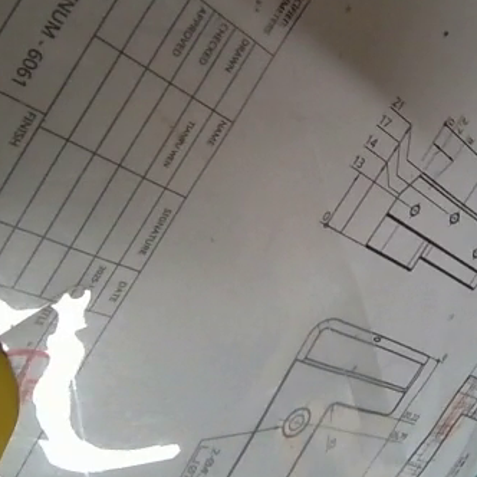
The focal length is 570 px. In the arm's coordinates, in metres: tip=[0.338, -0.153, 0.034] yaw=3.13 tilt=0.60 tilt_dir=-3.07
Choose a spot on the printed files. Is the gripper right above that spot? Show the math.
Printed files: at (293, 111)
Where the gripper would land: (214, 304)
Gap right in the picture ≈ 0.018 m
Gap up in the picture ≈ 0.037 m
Picture right, in the arm's axes = (cos(yaw), sin(yaw)) = (cos(3.13), sin(3.13)) = (-1.000, 0.012)
Picture up, in the arm's axes = (-sin(yaw), cos(yaw)) = (-0.012, -1.000)
Move = gap right · picture right + gap up · picture up = 0.018 · (-1.000, 0.012) + 0.037 · (-0.012, -1.000) = (-0.018, -0.037) m
Target = tip + move = (0.338, -0.153) + (-0.018, -0.037) = (0.320, -0.190) m
Distance to move = √((-0.018)² + (-0.037)²) = 0.041 m
Lined up (within 0.02 m)? 0.041 ≥ 0.02, so no
